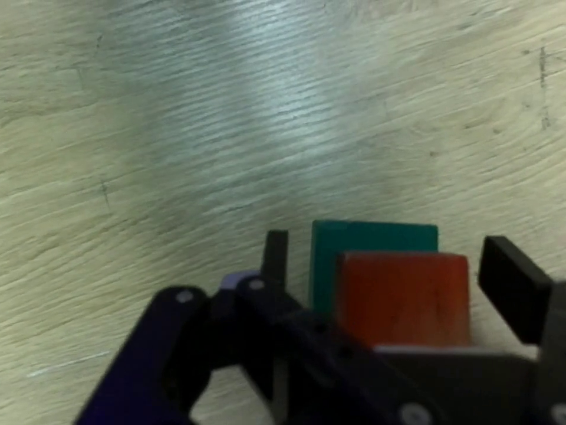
Input: Please report the distance between the lens and point (134,41).
(1) 0.130 m (2) 0.232 m
Output: 2
Input: does the camera sit more than 0.3 m from point (493,90)
(1) No (2) Yes
Output: 1
Input: I want to know how far point (188,105) is from the camera.
(1) 0.330 m (2) 0.230 m
Output: 2
Input: What's the depth to point (346,172)?
(1) 0.135 m (2) 0.636 m (3) 0.380 m (4) 0.227 m
Output: 4
